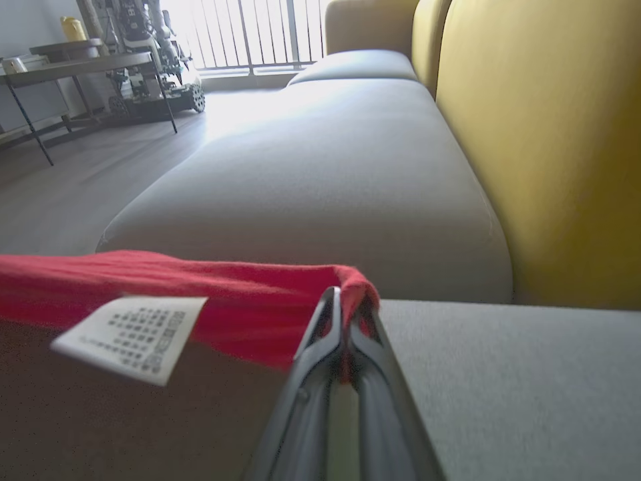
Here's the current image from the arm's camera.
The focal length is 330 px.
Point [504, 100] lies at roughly 45.1 centimeters from the camera.
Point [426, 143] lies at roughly 63.1 centimeters from the camera.
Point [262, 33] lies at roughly 287.2 centimeters from the camera.
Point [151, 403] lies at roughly 21.5 centimeters from the camera.
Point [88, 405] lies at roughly 21.7 centimeters from the camera.
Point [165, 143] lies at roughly 186.9 centimeters from the camera.
